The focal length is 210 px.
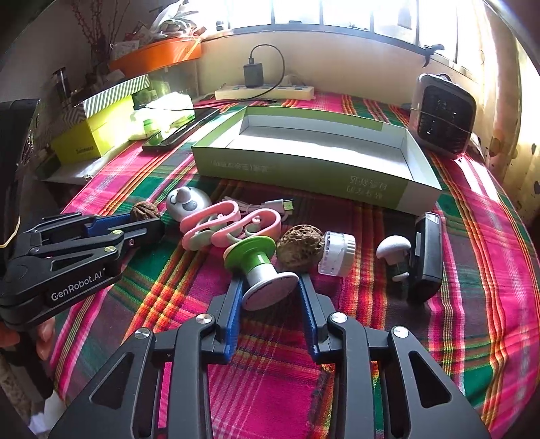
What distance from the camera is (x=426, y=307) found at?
0.10 m

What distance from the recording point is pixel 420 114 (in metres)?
0.23

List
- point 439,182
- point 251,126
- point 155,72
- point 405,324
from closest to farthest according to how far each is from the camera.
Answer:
point 405,324, point 439,182, point 251,126, point 155,72

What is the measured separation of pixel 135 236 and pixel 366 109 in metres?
0.51

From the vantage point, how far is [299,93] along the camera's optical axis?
1.339 ft

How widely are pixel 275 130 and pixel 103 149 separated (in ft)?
1.21

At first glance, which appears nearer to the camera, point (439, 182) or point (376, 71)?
point (439, 182)

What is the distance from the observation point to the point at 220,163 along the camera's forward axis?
194 mm

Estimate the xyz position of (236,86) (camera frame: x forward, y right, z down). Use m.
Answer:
(0.485, -0.091, -0.395)

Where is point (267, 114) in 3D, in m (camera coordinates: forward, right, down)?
(0.281, -0.002, -0.168)

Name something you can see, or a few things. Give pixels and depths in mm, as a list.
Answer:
- pink clips [233,223]: 145 mm
- green-topped spool [260,267]: 108 mm

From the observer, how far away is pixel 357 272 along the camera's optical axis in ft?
0.43

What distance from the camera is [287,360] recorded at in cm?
9.7

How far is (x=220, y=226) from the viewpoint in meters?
0.15

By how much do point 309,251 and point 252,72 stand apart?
50.6cm

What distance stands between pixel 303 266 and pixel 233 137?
0.21 metres

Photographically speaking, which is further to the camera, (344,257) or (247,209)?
(247,209)

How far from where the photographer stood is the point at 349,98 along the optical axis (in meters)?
0.46
